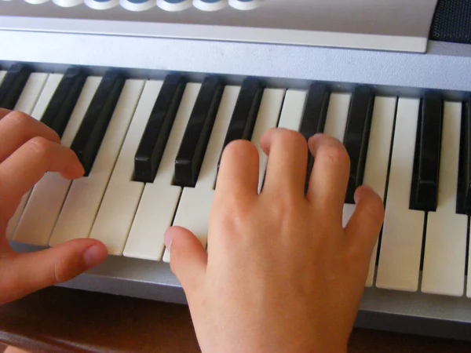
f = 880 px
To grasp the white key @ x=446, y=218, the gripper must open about 22 millimetres.
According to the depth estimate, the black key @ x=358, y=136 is 562 millimetres from the camera.
